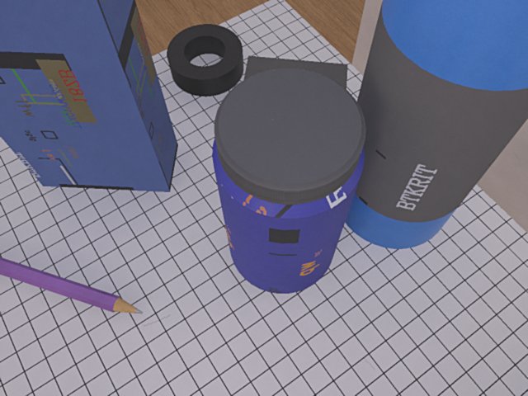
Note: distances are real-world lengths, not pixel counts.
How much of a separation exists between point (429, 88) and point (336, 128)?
38 millimetres

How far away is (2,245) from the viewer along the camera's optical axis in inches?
11.90

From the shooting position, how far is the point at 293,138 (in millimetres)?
182

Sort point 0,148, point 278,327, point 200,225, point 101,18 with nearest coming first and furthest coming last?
point 101,18, point 278,327, point 200,225, point 0,148

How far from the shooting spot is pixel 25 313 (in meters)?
0.281

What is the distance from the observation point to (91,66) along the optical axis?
215 mm

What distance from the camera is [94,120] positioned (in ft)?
0.825

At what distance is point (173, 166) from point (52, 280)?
0.106 meters

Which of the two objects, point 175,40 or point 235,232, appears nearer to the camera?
point 235,232

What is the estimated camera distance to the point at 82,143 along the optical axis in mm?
272

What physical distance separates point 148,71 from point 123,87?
3.4 centimetres

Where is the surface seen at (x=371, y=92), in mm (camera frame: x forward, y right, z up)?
(210, 48, 47)

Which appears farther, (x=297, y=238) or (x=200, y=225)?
(x=200, y=225)

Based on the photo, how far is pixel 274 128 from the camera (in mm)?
184

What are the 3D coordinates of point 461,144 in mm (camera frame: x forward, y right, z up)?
(196, 83, 22)

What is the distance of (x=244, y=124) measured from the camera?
18.6 cm

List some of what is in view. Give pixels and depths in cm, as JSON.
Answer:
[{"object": "jar", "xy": [286, 174], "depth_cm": 17.4}]

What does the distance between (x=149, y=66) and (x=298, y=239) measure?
0.130 metres
